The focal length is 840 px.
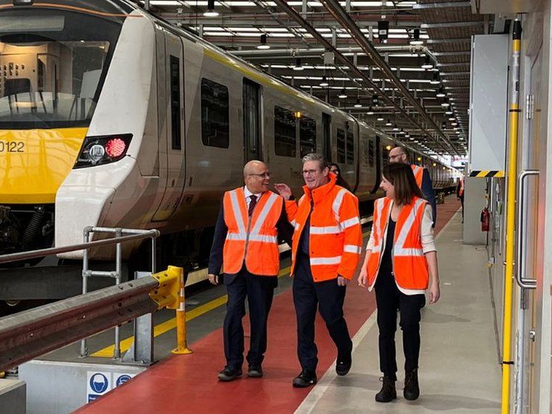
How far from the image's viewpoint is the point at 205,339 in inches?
319

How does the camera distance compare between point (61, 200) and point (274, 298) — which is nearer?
point (61, 200)

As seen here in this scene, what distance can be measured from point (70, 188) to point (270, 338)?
8.03 feet

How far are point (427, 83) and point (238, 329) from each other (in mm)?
29097

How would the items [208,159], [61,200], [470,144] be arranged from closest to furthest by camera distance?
[470,144], [61,200], [208,159]

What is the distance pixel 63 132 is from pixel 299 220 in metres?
3.15

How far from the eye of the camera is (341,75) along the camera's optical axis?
32.0 meters

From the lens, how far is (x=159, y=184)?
29.4 feet

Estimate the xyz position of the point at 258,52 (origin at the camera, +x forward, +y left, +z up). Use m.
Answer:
(22.22, 0.47, 4.08)

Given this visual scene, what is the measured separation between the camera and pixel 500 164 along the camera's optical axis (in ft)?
19.1

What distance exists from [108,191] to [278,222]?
85.9 inches

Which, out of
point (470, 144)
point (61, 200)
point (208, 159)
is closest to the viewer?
point (470, 144)

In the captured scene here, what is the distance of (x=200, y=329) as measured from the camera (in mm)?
8781

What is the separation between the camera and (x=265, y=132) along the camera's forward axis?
42.5 ft

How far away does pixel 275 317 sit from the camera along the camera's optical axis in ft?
30.4

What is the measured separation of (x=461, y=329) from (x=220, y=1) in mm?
13774

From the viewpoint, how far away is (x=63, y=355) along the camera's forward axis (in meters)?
7.21

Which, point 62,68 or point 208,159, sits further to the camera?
point 208,159

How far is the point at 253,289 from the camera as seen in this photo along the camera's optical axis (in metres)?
6.65

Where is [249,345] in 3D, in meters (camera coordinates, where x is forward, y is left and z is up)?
(7.30, 0.23, -1.20)

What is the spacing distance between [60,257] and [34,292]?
476 mm

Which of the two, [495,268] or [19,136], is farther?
[495,268]

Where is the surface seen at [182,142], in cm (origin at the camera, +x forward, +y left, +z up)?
(958, 107, 74)
